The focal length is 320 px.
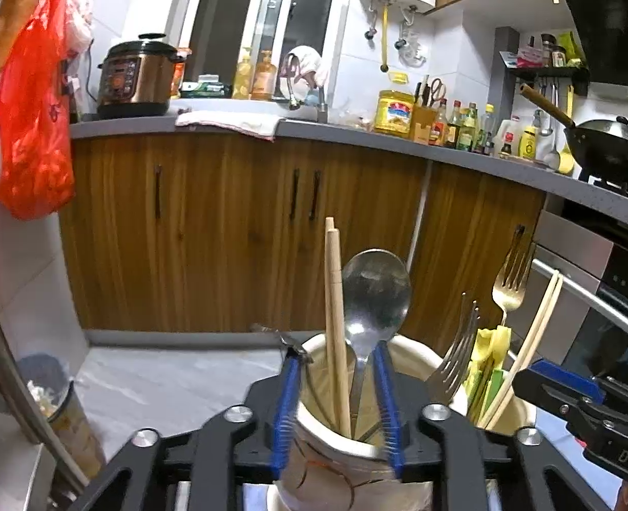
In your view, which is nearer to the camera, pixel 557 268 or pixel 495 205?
pixel 557 268

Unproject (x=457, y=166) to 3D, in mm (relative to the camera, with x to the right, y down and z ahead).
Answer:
(415, -266, 833)

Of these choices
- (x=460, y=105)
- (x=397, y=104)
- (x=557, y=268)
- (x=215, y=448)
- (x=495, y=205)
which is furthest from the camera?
(x=397, y=104)

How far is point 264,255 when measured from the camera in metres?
0.974

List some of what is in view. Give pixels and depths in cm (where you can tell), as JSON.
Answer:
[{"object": "steel fork", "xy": [457, 347]}, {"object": "steel spoon", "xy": [375, 292], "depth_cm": 14.9}]

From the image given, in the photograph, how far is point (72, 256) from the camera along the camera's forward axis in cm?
81.4

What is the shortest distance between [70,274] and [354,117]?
1253 millimetres

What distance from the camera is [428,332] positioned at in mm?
966

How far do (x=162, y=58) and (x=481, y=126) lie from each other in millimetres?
1280

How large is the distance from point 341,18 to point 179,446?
1700 mm

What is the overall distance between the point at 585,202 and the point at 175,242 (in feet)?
3.376

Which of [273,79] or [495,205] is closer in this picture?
[495,205]

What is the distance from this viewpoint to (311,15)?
4.305ft

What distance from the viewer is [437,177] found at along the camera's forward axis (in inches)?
36.72

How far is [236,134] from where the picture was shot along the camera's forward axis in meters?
0.817

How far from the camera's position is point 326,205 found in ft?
3.137

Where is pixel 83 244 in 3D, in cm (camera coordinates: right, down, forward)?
(-73.9, -4.7, 81.3)

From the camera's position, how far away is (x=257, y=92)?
4.291 ft
